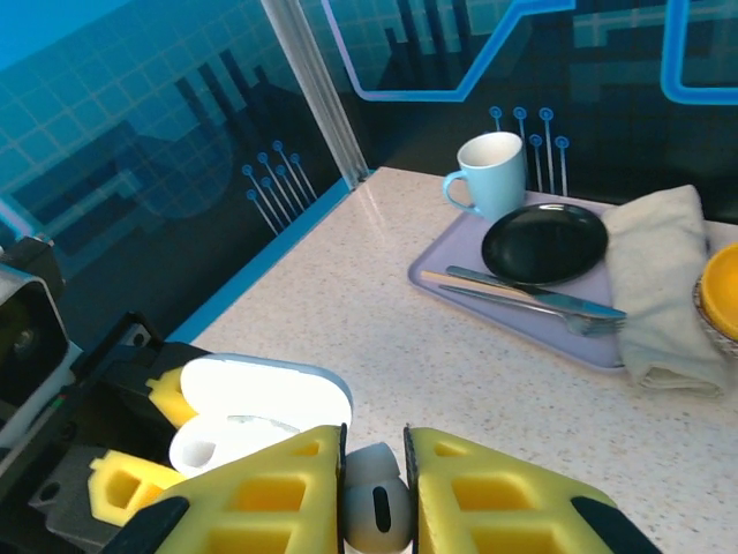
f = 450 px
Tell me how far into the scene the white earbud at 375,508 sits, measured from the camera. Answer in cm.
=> Approximately 8.1 centimeters
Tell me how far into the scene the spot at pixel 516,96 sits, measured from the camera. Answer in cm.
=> Approximately 58.8 centimeters
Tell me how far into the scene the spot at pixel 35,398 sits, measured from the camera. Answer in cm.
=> Approximately 15.0 centimeters
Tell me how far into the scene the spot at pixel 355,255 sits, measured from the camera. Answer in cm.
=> Approximately 71.6 centimeters
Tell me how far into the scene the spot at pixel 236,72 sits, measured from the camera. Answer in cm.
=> Approximately 71.9 centimeters
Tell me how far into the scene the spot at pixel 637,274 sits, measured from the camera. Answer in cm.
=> Approximately 48.1 centimeters
